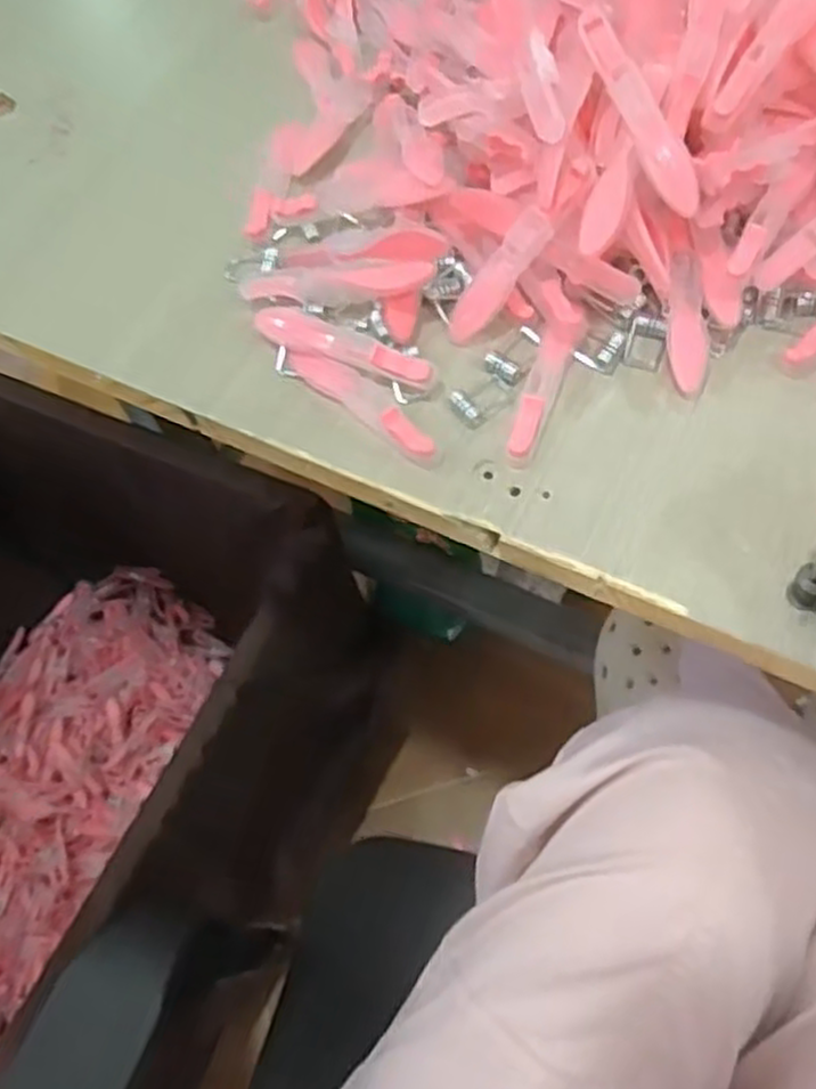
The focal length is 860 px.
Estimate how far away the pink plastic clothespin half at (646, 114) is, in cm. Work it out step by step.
Opposite edges: (590, 11), (693, 215)
Physical span ≈ 8.0 cm
Apparent span = sqrt((693 - 590)^2 + (215 - 11)^2) = 229 px
Distance = focal length * physical span / apparent span = 860 * 8.0 / 229 = 30.0 cm
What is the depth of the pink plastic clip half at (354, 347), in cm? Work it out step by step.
Opposite edges: (254, 316), (432, 380)
Physical span ≈ 7.2 cm
Apparent span = sqrt((432 - 254)^2 + (380 - 316)^2) = 189 px
Distance = focal length * physical span / apparent span = 860 * 7.2 / 189 = 32.8 cm
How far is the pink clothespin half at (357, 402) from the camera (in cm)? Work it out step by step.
Opposite edges: (283, 349), (434, 455)
Physical span ≈ 6.8 cm
Apparent span = sqrt((434 - 283)^2 + (455 - 349)^2) = 184 px
Distance = focal length * physical span / apparent span = 860 * 6.8 / 184 = 31.8 cm
